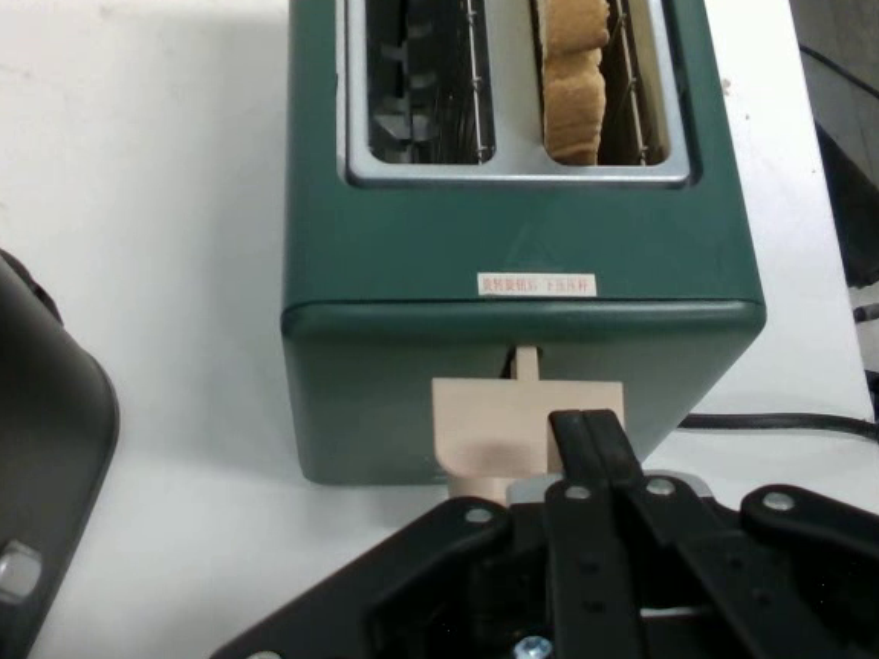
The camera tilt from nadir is 26 degrees.
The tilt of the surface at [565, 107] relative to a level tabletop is 70 degrees.
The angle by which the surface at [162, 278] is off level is 0 degrees.
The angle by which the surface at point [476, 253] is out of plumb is 89 degrees.
